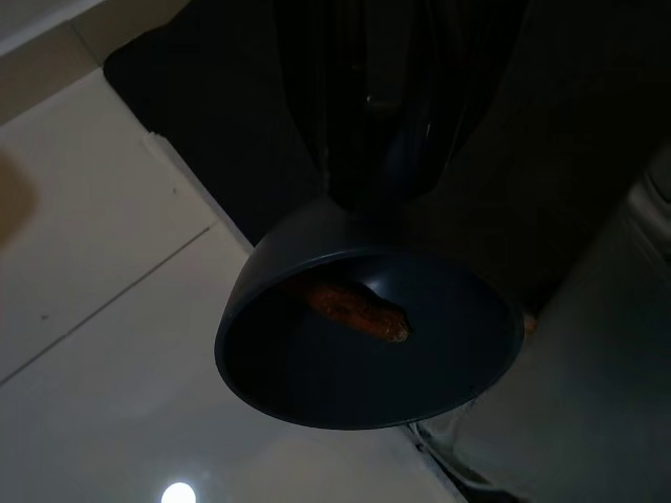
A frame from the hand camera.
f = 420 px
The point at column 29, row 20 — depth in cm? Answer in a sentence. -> I'd say 48.9 centimetres.
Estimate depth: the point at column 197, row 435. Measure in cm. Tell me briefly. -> About 48.6 centimetres from the camera.
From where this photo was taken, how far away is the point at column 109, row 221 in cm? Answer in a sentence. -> The point at column 109, row 221 sits about 53.3 centimetres away.
